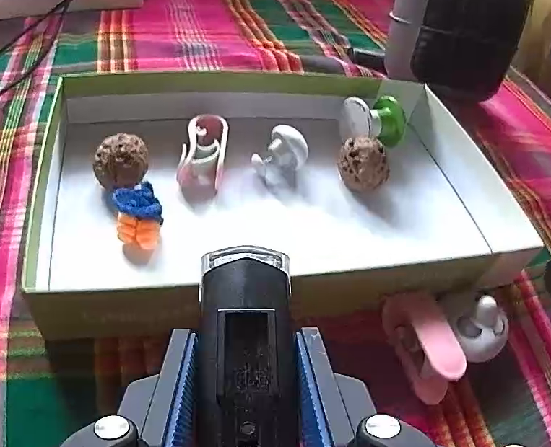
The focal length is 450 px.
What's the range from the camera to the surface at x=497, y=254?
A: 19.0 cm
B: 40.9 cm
A
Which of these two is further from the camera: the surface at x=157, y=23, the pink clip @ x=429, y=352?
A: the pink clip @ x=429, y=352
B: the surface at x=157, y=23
B
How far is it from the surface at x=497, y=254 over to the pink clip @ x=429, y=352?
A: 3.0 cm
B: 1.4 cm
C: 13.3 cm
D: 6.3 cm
D
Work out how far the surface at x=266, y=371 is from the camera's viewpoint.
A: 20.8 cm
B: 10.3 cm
B
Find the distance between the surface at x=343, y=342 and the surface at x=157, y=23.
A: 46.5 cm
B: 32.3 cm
B
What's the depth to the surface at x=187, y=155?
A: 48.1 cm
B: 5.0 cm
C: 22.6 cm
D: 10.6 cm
C
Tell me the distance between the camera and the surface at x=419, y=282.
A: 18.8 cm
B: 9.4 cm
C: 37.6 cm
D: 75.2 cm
A
